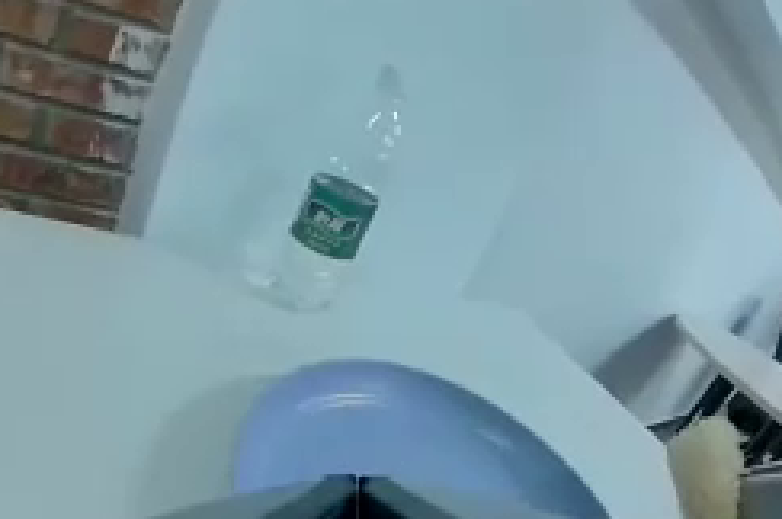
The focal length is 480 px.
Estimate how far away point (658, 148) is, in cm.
103.2
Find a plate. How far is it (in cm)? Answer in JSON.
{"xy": [373, 418], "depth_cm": 30.7}
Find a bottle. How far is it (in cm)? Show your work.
Position in the image: (338, 209)
Endpoints: (290, 305), (400, 85)
Size in pixels = sqrt((400 - 290)^2 + (305 - 85)^2) = 246 px
True size: about 21.0 cm
Depth = focal length * true size / size in pixels = 480 * 21.0 / 246 = 41.0 cm
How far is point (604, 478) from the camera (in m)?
0.376
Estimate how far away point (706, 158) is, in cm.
116.3
